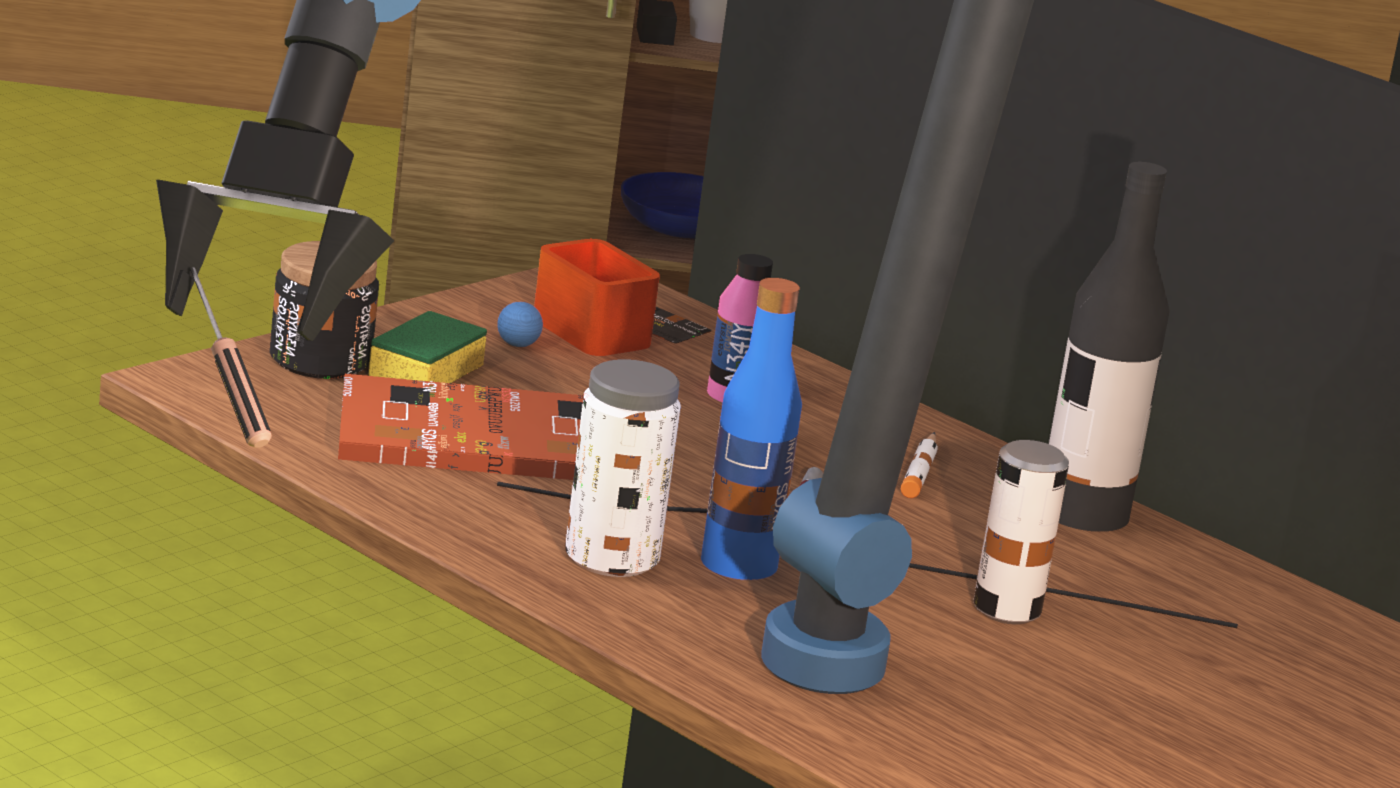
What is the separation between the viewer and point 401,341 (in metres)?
2.867

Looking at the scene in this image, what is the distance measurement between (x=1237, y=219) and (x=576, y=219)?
4.963ft

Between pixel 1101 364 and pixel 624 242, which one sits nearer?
pixel 1101 364

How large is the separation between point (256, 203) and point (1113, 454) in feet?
2.982

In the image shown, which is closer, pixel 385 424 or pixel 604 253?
pixel 385 424

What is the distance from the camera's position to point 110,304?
15.387ft

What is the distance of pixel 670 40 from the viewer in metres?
4.258

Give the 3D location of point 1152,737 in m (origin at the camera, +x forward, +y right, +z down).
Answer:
(2.450, 0.326, 0.247)

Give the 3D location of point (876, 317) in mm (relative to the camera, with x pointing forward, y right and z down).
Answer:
(2381, 123, -54)

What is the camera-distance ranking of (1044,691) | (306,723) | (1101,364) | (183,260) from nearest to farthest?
(183,260) → (1044,691) → (1101,364) → (306,723)

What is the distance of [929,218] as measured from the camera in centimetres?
234.8

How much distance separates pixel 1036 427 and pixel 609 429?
0.679 m

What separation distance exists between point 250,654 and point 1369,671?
61.97 inches

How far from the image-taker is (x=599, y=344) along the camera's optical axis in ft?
9.784

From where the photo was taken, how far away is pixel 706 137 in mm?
4525

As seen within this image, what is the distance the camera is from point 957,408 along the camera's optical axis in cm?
315.9

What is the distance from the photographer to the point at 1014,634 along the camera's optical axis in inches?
101.48

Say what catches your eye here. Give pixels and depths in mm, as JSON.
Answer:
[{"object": "ball", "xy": [520, 324], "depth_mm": 2958}, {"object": "book", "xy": [459, 427], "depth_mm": 2766}]
